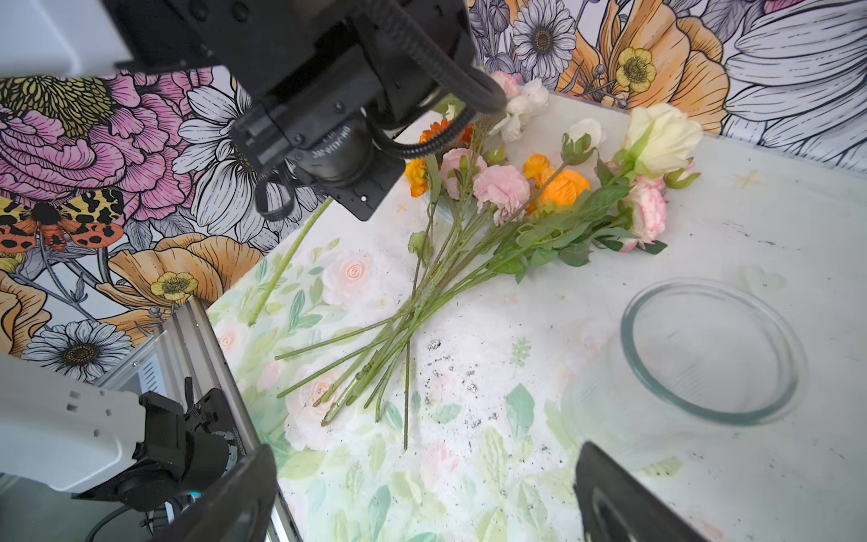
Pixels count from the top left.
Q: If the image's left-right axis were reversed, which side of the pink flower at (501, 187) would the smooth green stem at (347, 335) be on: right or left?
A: right
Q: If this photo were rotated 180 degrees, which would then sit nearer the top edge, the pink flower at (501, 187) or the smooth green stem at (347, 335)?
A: the smooth green stem
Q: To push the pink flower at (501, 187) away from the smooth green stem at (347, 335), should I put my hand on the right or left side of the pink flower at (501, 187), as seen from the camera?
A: left
